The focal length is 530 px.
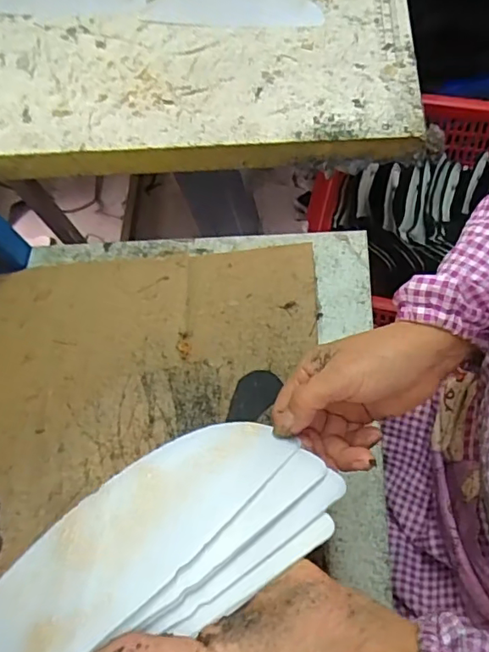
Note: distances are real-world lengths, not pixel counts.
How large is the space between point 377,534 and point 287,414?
0.177 metres

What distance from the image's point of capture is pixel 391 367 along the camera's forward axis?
0.326 m

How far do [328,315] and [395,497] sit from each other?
0.711ft

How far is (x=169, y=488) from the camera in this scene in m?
0.318

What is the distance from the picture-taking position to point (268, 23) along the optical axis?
2.121 feet

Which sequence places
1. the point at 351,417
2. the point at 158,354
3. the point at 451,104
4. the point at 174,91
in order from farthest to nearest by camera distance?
the point at 451,104
the point at 174,91
the point at 158,354
the point at 351,417

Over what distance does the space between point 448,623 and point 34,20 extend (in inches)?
29.72

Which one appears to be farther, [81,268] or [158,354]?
[81,268]

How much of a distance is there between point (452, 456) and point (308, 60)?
44.8 centimetres

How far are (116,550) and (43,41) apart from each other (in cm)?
60.1

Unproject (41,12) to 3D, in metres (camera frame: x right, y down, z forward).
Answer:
(-0.223, -0.367, 0.700)

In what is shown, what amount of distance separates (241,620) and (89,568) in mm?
83

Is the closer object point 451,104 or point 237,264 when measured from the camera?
point 237,264

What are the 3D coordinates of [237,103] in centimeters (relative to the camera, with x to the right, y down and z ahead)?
(0.3, -23.0, 57.7)

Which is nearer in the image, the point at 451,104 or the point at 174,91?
the point at 174,91

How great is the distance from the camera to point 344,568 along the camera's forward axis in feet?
1.408

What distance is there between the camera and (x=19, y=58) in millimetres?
667

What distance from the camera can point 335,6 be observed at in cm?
62.8

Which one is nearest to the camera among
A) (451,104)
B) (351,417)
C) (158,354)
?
(351,417)

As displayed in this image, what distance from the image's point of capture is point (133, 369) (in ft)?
1.769

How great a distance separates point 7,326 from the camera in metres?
0.589

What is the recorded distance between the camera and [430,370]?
1.107ft

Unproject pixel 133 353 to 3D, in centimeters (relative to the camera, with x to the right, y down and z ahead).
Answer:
(-9.8, 2.9, 54.9)
